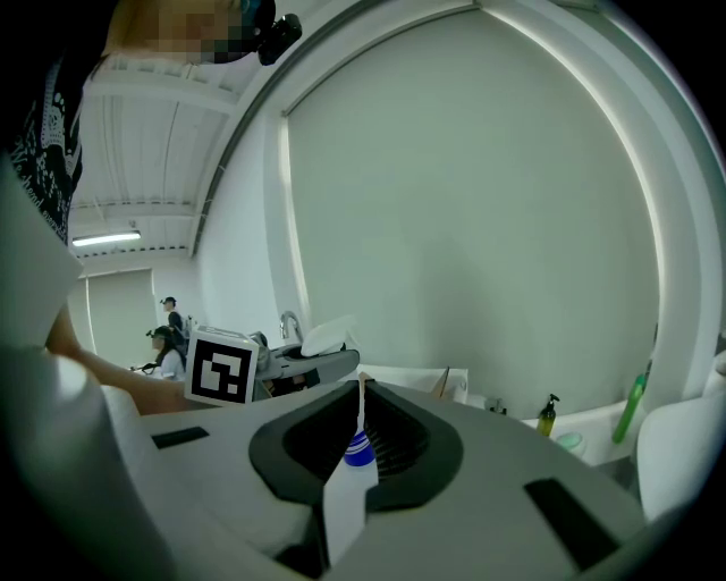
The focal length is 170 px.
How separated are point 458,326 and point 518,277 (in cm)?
25.2

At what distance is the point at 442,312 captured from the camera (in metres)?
0.567

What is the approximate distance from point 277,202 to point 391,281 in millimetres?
799

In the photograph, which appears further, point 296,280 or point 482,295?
point 296,280

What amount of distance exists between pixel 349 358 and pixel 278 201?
3.350ft

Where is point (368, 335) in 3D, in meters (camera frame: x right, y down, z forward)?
(0.018, 0.199, 0.758)

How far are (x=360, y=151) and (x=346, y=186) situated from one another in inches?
6.93

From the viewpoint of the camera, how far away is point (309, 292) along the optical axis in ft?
3.085

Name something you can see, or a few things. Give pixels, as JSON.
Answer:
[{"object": "blue band", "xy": [360, 451]}]

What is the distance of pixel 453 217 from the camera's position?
502 millimetres

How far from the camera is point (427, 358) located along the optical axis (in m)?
0.620

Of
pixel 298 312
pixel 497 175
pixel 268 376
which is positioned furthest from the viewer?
pixel 298 312

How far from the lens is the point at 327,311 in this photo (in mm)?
881

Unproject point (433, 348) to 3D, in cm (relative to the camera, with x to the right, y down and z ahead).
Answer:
(26.3, 21.7, 60.0)

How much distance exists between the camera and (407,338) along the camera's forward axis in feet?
2.143

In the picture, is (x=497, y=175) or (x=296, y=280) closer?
(x=497, y=175)

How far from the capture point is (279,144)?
34.75 inches

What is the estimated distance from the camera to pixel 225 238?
1.269m
